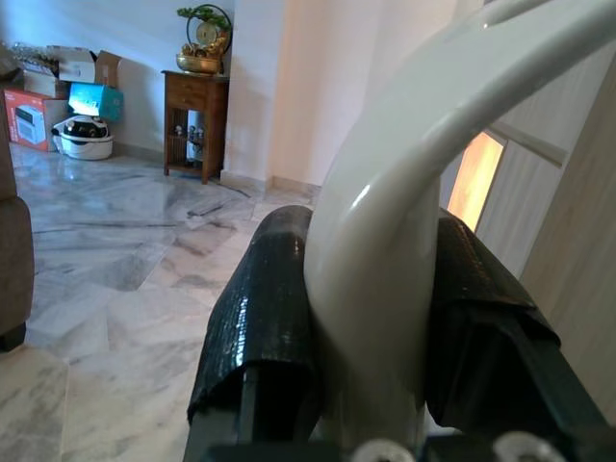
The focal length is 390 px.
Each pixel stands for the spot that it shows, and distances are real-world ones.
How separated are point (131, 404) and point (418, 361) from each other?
1095mm

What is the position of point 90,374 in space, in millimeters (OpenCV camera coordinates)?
(-575, 392, 1035)

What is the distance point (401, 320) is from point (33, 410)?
3.823 feet

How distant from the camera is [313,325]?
61mm

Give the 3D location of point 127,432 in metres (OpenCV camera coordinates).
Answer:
(-0.415, 0.473, 0.898)

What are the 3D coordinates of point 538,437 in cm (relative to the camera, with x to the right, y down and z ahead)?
(4.1, 3.7, 6.9)

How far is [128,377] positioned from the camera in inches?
40.99

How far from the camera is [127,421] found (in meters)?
0.926

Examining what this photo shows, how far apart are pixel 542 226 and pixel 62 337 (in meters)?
1.273

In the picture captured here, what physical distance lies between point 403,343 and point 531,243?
787mm

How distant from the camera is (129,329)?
1.214 m

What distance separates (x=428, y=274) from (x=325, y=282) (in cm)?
1.6

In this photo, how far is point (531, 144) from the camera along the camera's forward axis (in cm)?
88.6

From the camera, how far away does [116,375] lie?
3.423 ft

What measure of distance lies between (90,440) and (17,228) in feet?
1.709

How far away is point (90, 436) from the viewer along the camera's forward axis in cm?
88.3

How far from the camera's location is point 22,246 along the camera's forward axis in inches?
37.70

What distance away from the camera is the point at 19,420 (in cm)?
90.0
